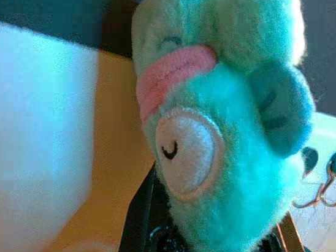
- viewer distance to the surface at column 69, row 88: 0.090 m
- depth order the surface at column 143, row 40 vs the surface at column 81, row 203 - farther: The surface at column 81, row 203
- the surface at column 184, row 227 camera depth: 0.061 m
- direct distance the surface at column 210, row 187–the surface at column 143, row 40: 0.045 m
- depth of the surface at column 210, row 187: 0.057 m
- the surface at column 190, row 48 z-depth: 0.063 m
